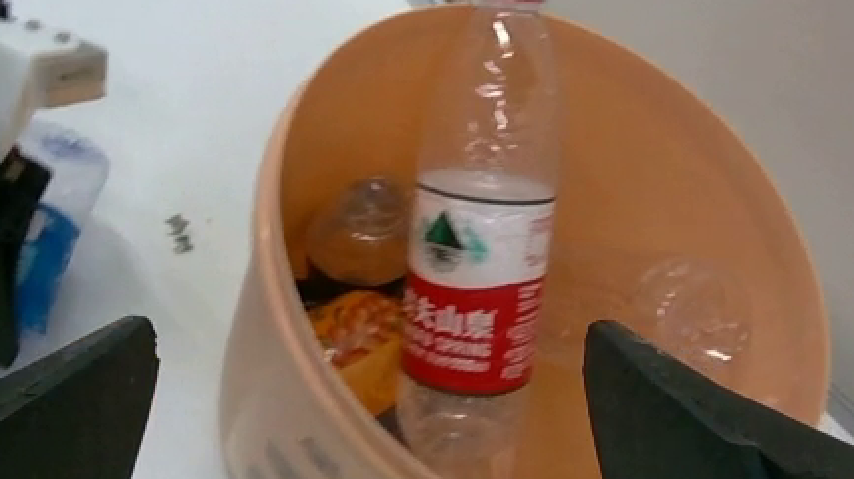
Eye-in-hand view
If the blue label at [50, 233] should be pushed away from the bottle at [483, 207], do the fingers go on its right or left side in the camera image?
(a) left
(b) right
(b)
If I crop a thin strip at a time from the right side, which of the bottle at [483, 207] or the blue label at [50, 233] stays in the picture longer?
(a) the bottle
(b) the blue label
(b)
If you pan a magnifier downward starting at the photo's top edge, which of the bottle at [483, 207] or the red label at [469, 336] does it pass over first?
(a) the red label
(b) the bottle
(b)
